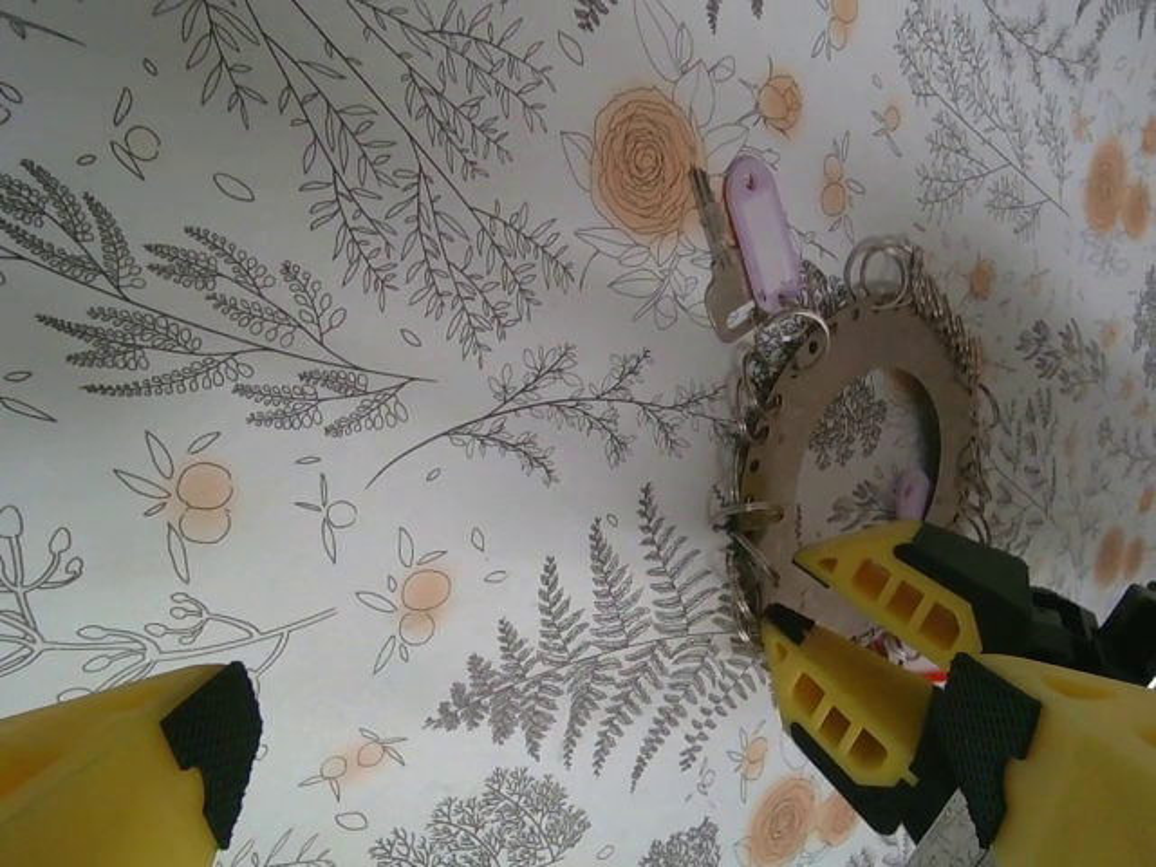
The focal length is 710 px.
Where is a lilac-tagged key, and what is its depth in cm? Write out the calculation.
Location: (752, 194)
Opposite edges: (742, 156), (783, 305)
Size in pixels = sqrt((783 - 742)^2 + (305 - 156)^2) = 155 px
Actual size: about 4.9 cm
Distance = focal length * actual size / size in pixels = 710 * 4.9 / 155 = 22.4 cm
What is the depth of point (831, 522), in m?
0.265
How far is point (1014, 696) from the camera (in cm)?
7.8
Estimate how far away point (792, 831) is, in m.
0.283
